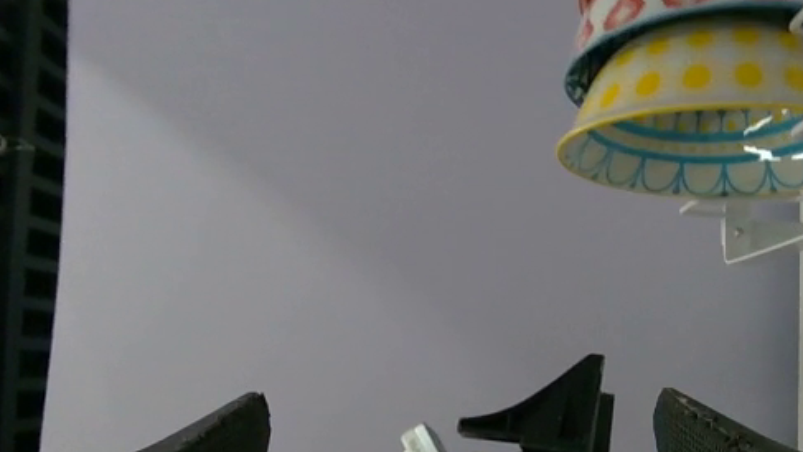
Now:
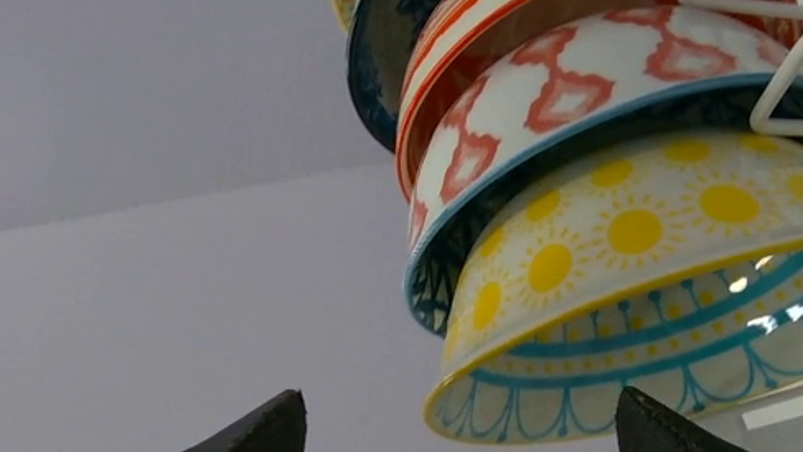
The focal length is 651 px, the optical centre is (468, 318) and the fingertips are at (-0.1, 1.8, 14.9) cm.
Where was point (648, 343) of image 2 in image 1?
[704, 144]
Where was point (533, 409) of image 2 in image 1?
[619, 165]
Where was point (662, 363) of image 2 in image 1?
[709, 159]
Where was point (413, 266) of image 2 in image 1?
[575, 60]
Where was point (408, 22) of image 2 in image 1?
out of view
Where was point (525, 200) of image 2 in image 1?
[649, 38]
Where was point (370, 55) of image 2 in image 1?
out of view
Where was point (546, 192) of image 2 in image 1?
[662, 38]
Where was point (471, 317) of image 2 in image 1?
[599, 99]
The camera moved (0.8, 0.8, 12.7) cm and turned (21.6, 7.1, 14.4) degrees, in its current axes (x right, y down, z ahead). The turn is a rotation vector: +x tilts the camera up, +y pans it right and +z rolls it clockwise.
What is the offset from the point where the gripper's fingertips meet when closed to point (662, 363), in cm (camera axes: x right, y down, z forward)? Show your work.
Same point in image 1: (709, 159)
Lens distortion: small
Corrected for the turn = (709, 159) rotated by (-21.6, -7.1, -14.4) degrees = (601, 365)
Shift in x = 601 - 662 = -61 px
Pixels from centre = 601 - 468 = 133 px
Depth = (focal length × move right - pixels from centre × move ahead) / shift = (651 × 0.8 - 133 × 12.7) / (-61) = (520.8 - 1689.1) / (-61) = -1168.3 / (-61) = 19.2 cm
Right of the camera = (x - centre x) × depth / focal length = (662 - 468) × 19.2 / 651 = 5.7 cm
Down from the camera = (y - centre y) × depth / focal length = (363 - 318) × 19.2 / 651 = 1.3 cm
Offset = (right, down, depth) - fingertips = (5.7, 1.3, 19.2) - (-0.1, 1.8, 14.9) = (5.8, -0.5, 4.3) cm
Between the fingers? no
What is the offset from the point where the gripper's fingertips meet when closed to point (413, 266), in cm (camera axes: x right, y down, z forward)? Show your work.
Same point in image 1: (575, 60)
Lens distortion: small
Corrected for the turn = (575, 60) rotated by (-21.6, -7.1, -14.4) degrees = (456, 310)
Shift in y = 310 - 266 = 44 px
Pixels from centre = 310 - 318 = -8 px
Depth = (focal length × move down - pixels from centre × move ahead) / shift = (651 × 0.8 - (-8) × 12.7) / 44 = (520.8 - (-101.6)) / 44 = 622.4 / 44 = 14.1 cm
Right of the camera = (x - centre x) × depth / focal length = (413 - 468) × 14.1 / 651 = -1.2 cm
Down from the camera = (y - centre y) × depth / focal length = (266 - 318) × 14.1 / 651 = -1.1 cm
Offset = (right, down, depth) - fingertips = (-1.2, -1.1, 14.1) - (-0.1, 1.8, 14.9) = (-1.1, -2.9, -0.8) cm
Between the fingers? no
